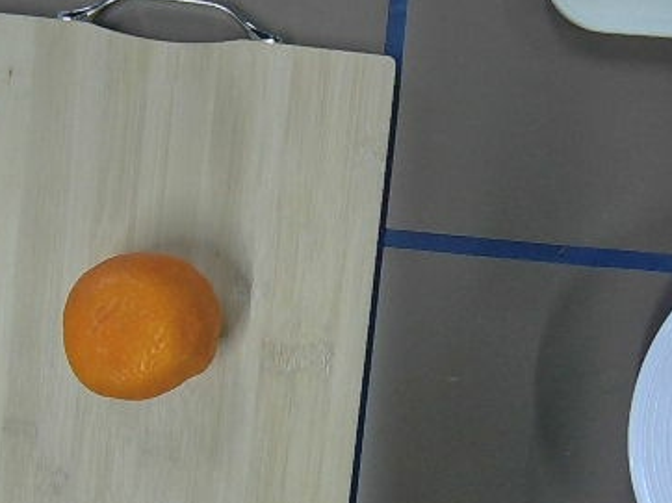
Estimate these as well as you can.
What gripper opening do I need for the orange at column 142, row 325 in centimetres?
7.7 centimetres
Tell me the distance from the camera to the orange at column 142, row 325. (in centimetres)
40.6 centimetres
